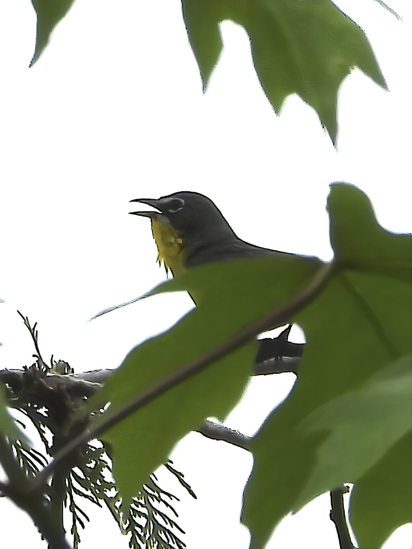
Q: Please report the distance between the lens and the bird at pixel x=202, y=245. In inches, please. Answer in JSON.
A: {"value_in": 14.4}
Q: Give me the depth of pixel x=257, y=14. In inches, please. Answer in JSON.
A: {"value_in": 8.3}
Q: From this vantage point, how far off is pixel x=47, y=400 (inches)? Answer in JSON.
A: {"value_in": 8.9}
